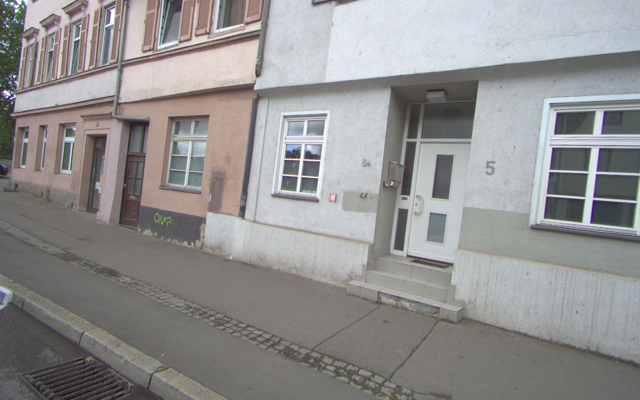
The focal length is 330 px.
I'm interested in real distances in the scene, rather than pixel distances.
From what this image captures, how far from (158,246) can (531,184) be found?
7.58 m

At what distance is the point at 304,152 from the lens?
6.61m

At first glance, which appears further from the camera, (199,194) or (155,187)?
(155,187)

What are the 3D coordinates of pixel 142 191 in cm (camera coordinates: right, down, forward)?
(-496, -46, 910)

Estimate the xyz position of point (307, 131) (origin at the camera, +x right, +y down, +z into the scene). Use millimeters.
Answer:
(-272, -1505, 6600)

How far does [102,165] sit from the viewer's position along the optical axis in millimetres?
11207

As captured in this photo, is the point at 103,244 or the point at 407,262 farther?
the point at 103,244

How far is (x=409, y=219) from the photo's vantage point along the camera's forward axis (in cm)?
623

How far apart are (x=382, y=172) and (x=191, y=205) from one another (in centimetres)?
485

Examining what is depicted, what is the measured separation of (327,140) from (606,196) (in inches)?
165

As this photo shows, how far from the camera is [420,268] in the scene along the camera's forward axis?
5292 mm

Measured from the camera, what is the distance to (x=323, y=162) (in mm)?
6284

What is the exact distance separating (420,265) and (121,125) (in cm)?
925

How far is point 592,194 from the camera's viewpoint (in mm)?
4216

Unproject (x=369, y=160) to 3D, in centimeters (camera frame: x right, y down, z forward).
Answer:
(83, -81, 573)

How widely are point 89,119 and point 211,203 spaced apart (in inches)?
259

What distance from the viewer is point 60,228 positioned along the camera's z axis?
835 centimetres

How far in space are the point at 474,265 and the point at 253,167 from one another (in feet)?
15.5

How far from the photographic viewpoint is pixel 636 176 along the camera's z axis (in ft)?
13.0

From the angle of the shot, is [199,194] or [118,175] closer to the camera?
[199,194]

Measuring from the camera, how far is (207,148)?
7.85 meters

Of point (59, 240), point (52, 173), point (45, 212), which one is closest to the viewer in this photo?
point (59, 240)

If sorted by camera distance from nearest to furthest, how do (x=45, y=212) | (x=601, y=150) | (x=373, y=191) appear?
(x=601, y=150) < (x=373, y=191) < (x=45, y=212)
